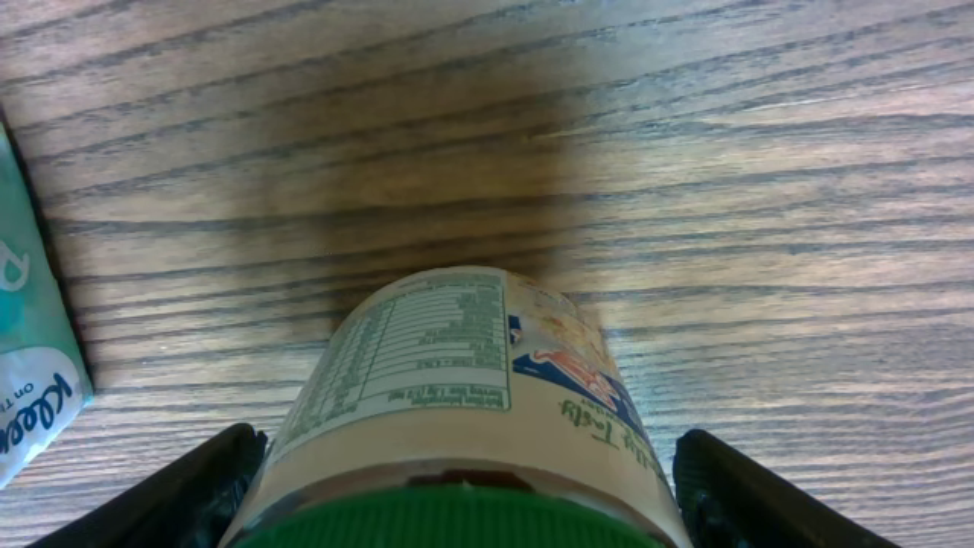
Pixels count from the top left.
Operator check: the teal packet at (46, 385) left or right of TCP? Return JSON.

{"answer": "left"}

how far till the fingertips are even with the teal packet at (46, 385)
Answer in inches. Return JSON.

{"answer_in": 0.4}

